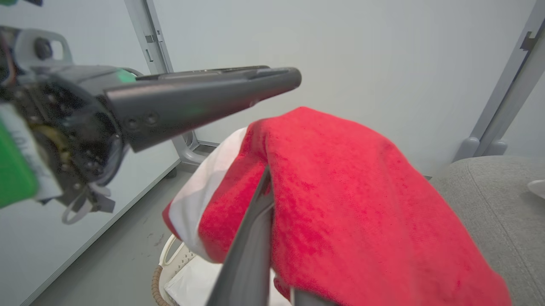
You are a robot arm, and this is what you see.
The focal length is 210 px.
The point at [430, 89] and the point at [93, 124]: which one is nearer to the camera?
The point at [93, 124]
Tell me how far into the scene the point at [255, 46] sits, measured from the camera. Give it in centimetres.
Around 60.2 cm
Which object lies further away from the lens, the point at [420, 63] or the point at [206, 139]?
The point at [206, 139]
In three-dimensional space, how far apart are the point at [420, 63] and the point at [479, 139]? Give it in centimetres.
Around 27.6 cm
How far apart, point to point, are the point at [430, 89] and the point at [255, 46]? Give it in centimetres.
Around 48.3 cm
